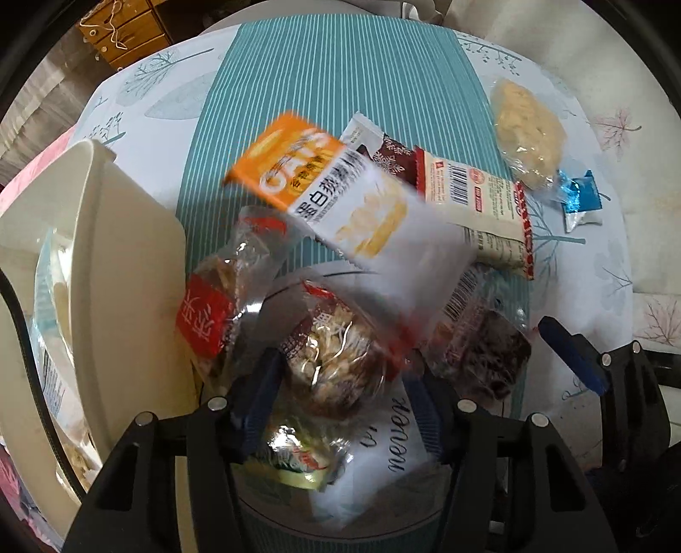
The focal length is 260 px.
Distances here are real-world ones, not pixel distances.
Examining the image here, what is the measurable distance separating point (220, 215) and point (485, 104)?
8.73 inches

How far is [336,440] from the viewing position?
120 mm

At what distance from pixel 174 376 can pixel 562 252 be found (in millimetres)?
266

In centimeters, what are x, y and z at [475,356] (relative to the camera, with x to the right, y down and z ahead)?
(7.2, 3.6, 12.3)

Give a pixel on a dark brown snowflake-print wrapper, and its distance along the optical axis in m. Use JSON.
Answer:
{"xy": [382, 158], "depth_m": 0.132}

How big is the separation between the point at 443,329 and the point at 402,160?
0.097m

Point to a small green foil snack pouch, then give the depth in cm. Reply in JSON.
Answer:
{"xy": [298, 460], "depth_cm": 11.4}

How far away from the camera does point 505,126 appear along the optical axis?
0.424 ft

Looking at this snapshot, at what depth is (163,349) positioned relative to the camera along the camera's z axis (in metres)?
0.102

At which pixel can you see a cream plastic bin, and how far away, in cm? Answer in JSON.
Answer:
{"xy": [123, 272], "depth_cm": 7.5}

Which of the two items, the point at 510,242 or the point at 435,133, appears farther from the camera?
the point at 435,133

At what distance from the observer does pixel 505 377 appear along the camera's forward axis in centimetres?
11.9

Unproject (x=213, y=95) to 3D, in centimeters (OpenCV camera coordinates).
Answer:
(-9.8, -15.1, 14.6)

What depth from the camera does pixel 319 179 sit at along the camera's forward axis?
10.2cm

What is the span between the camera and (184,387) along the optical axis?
11.5cm

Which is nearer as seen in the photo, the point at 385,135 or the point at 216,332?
the point at 216,332

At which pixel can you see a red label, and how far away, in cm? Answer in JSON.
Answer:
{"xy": [213, 315], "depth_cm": 10.2}

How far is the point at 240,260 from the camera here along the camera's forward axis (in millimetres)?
104

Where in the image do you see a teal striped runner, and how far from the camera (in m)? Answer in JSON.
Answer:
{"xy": [331, 80], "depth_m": 0.149}

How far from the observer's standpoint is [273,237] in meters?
0.109

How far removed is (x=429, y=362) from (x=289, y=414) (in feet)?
0.255
